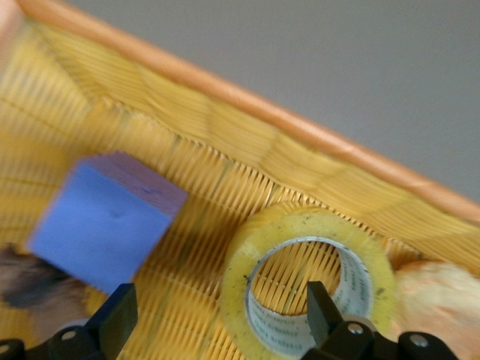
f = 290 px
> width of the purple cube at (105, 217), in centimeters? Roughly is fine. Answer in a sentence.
The breadth of the purple cube at (105, 217) is about 6cm.
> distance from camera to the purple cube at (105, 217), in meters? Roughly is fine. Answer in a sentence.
The purple cube at (105, 217) is at a depth of 0.16m.
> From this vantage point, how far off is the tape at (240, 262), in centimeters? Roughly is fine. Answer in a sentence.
Measured from the camera, the tape at (240, 262) is 18cm away.
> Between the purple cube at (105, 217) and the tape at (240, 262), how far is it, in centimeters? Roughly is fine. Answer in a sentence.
The segment joining the tape at (240, 262) and the purple cube at (105, 217) has a length of 8cm.
